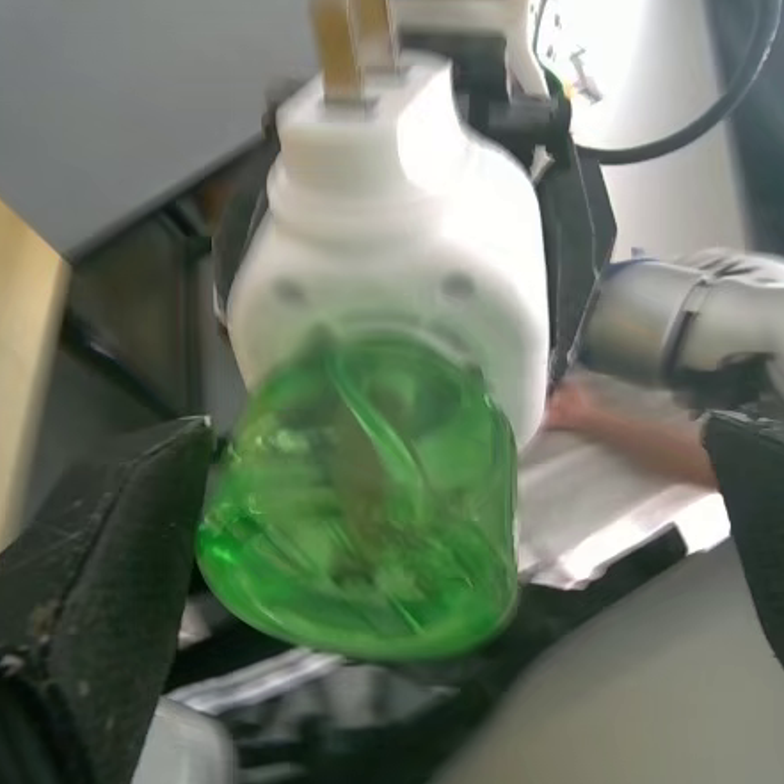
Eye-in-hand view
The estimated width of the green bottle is 3.9 cm.
